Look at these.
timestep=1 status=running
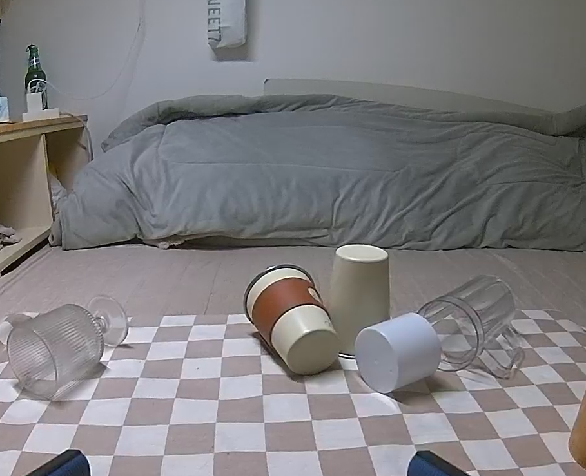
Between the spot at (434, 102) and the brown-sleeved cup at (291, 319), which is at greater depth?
spot at (434, 102)
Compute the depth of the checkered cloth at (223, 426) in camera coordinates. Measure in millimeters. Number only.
369
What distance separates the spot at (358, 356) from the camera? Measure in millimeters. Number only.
446
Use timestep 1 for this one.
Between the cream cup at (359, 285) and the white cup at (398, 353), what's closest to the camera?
white cup
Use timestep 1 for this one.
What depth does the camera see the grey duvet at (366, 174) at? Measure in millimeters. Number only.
1179
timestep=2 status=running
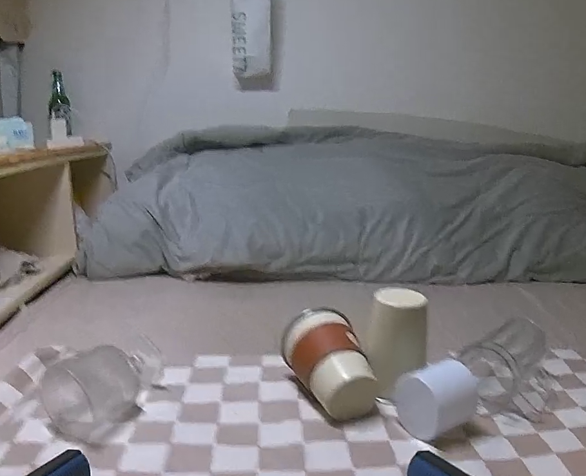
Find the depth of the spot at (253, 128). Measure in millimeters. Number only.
1381
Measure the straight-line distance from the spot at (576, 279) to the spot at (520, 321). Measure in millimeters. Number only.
819
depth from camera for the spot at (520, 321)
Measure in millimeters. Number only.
518
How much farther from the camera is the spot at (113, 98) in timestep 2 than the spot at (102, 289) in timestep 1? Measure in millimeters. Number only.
593
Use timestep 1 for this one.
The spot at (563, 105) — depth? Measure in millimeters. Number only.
1535
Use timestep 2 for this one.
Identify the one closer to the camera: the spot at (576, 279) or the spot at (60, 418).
spot at (60, 418)
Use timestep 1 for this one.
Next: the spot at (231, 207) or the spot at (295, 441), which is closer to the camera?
spot at (295, 441)
